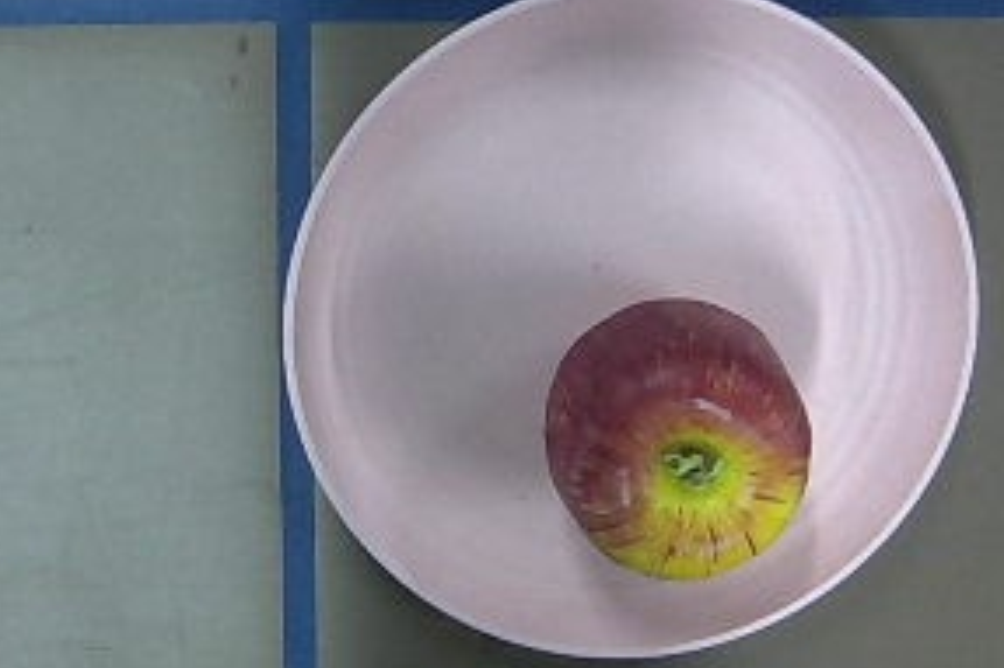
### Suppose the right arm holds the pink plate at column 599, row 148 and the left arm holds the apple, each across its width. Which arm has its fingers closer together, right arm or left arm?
left arm

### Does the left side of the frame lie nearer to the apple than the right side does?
no

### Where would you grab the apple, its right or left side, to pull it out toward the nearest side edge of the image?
right

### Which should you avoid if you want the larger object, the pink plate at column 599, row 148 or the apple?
the apple

